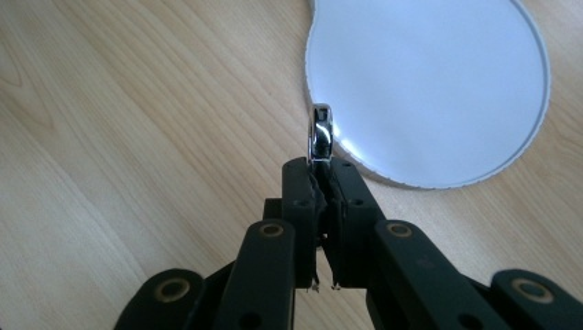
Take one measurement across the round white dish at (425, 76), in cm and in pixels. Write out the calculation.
True size ≈ 16.7 cm
Edges: (307, 94), (549, 94)
Size in the image = 549 - 307 = 242 px
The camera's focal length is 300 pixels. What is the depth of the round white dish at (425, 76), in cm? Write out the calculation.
Depth = focal length * true size / size in the image = 300 * 16.7 / 242 = 20.7 cm
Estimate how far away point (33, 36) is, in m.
0.218
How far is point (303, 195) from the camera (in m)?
0.086
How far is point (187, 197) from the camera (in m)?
0.203
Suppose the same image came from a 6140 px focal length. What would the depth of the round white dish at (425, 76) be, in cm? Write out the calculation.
Depth = focal length * true size / size in the image = 6140 * 16.7 / 242 = 423.7 cm
